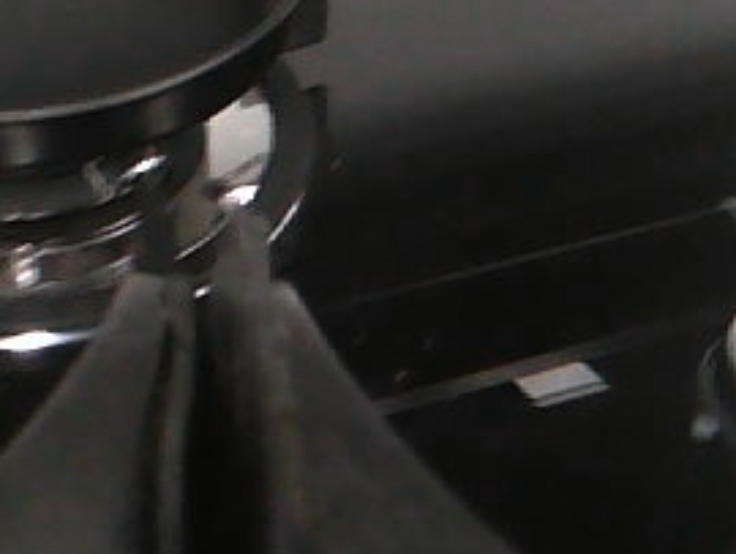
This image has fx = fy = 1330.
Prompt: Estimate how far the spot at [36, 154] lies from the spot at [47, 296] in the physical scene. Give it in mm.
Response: approximately 61mm

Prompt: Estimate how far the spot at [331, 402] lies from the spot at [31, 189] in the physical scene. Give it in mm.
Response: approximately 297mm

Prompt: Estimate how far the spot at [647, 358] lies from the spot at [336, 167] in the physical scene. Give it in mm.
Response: approximately 116mm

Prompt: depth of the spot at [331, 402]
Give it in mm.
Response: approximately 96mm

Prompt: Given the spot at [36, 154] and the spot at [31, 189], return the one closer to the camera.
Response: the spot at [36, 154]

